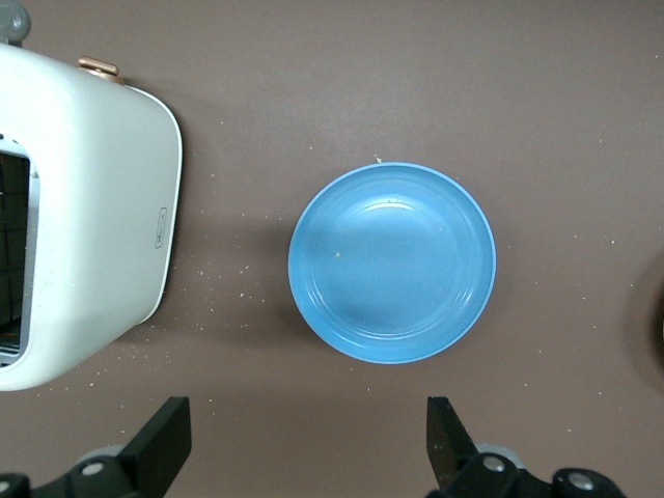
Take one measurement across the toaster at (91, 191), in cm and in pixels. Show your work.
Real size ≈ 23.9 cm
Edges: (91, 59), (91, 355)
Apparent size = 355 − 59 = 296 px
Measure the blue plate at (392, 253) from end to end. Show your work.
Real size ≈ 19.8 cm
Edges: (288, 263), (495, 263)
Apparent size = 495 − 288 = 207 px
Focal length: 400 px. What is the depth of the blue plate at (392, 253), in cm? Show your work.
Distance = focal length × real size / apparent size = 400 × 19.8 / 207 = 38.3 cm
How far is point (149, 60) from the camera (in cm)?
37.3
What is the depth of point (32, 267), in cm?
24.4
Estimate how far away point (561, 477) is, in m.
0.097
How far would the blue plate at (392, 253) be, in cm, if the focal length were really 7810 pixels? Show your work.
Distance = focal length × real size / apparent size = 7810 × 19.8 / 207 = 747.0 cm
